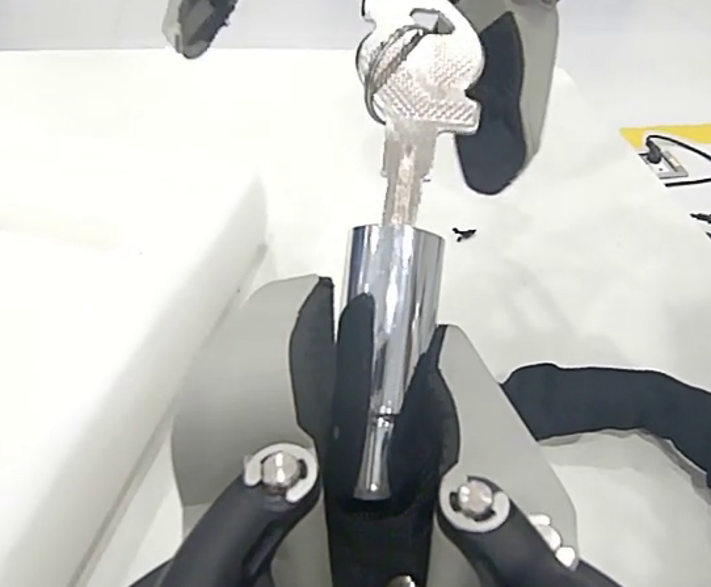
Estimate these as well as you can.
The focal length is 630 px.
camera-to-pixel (605, 271) distance:
35 centimeters
estimated depth of pixel (370, 301):
11 centimeters
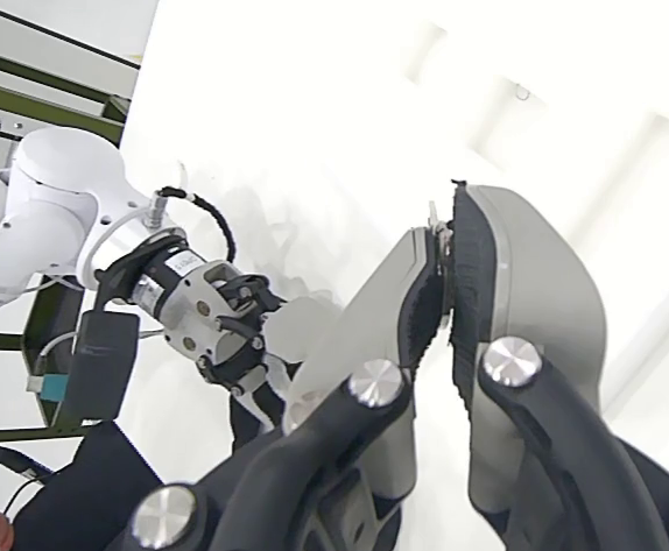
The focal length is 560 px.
camera-to-pixel (156, 428) distance:
68 centimeters
estimated depth of pixel (20, 487):
105 centimeters
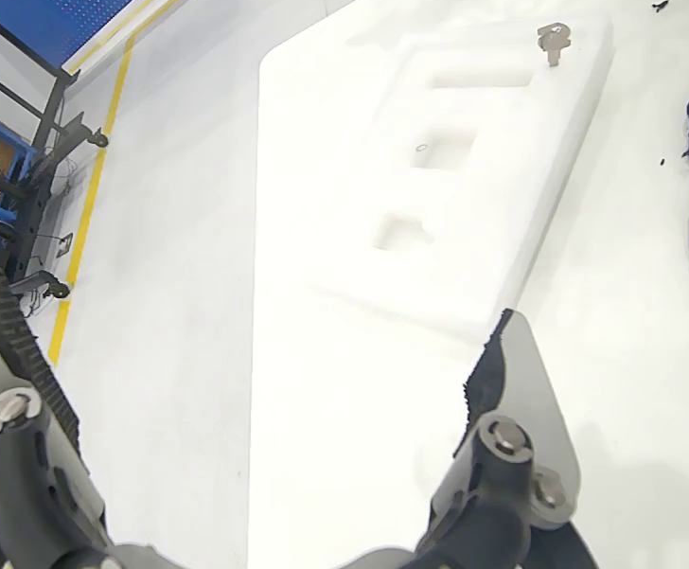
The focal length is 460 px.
camera-to-pixel (226, 178) distance:
171 centimeters
estimated depth of pixel (432, 348):
39 centimeters
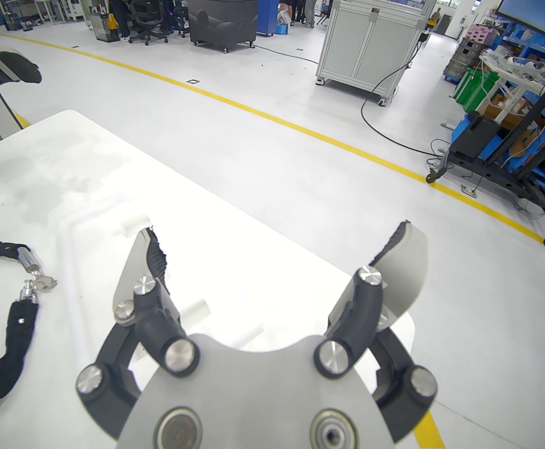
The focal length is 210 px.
camera-to-pixel (351, 96) distance:
254 centimeters
estimated depth of pixel (301, 74):
282 centimeters
